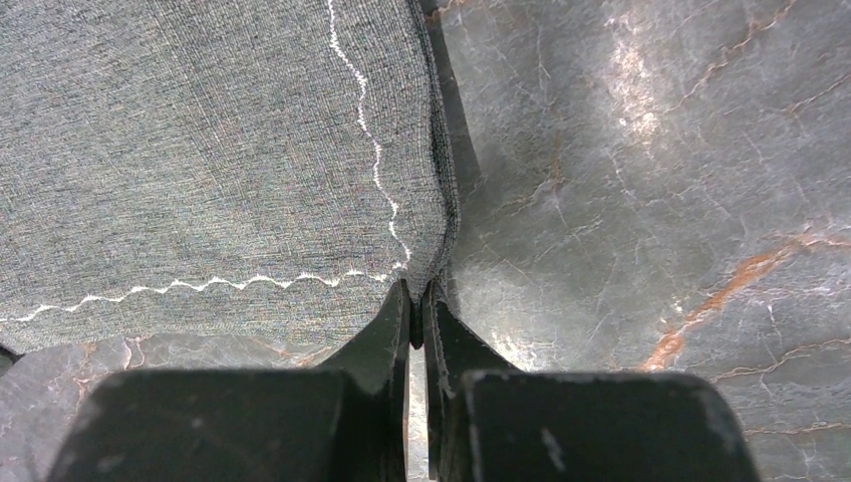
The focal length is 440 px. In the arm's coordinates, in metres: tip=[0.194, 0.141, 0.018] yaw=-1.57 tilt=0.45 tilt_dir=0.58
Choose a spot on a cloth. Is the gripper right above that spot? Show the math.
Cloth: pixel (229, 196)
Where the gripper would land: (427, 273)
Error right in the image ≈ -0.076 m
Error up in the image ≈ 0.024 m
Image right, in the arm's axes = (cos(yaw), sin(yaw)) = (cos(-1.57), sin(-1.57)) = (0.001, -1.000)
Image up, in the arm's axes = (-sin(yaw), cos(yaw)) = (1.000, 0.001)
Move = error right × image right + error up × image up = -0.076 × (0.001, -1.000) + 0.024 × (1.000, 0.001) = (0.024, 0.076) m
Target = tip + move = (0.194, 0.141) + (0.024, 0.076) = (0.218, 0.217) m
Length of the move = √(0.024² + 0.076²) = 0.080 m
Lined up (within 0.02 m)? 0.080 ≥ 0.02, so no
